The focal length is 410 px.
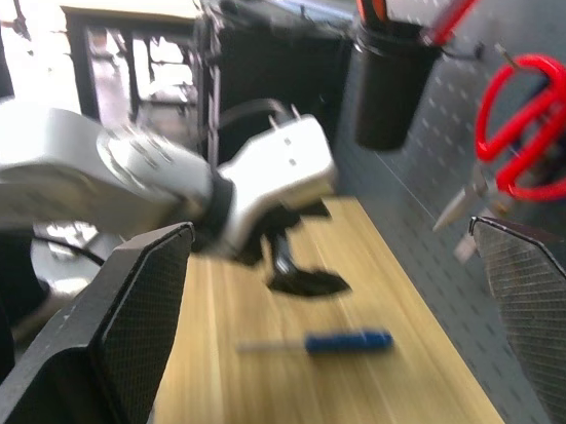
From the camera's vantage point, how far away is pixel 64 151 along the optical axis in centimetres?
22.2

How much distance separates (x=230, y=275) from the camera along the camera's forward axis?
1.595 ft

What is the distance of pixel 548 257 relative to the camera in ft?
0.24

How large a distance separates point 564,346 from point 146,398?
0.249ft

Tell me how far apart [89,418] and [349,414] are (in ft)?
1.05

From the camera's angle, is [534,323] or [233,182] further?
[233,182]

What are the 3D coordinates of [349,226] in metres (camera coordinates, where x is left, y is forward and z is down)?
(-0.099, 0.601, 0.021)

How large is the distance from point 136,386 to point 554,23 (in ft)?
1.13

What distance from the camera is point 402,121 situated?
0.39 m

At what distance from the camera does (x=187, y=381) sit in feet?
1.17

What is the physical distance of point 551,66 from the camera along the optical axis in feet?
0.80

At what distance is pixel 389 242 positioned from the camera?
54.8 cm

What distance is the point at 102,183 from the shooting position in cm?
23.1

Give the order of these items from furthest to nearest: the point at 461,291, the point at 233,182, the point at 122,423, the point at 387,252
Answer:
the point at 387,252 → the point at 461,291 → the point at 233,182 → the point at 122,423

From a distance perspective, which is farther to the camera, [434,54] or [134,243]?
[434,54]

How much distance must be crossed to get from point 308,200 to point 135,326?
0.23 metres

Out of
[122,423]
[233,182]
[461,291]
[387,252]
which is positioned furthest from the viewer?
[387,252]

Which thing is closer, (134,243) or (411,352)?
(134,243)

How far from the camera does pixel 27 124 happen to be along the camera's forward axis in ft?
0.73

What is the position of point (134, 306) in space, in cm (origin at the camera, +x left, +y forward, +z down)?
(2.6, 7.3, 1.7)

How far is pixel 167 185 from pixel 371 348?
25.8cm

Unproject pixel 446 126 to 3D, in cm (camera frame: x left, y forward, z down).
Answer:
(-16.8, 40.8, -8.8)
